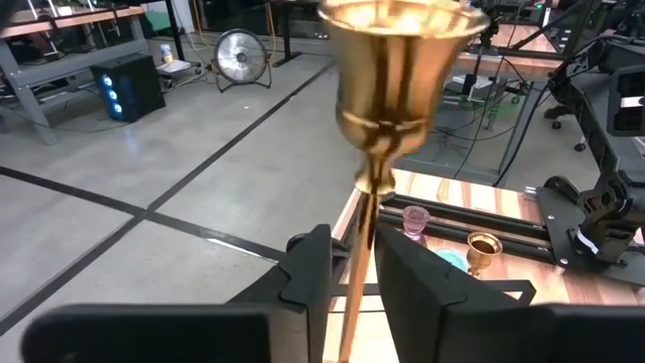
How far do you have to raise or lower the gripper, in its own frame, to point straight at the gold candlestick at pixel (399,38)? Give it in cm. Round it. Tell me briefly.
Move 6 cm up.
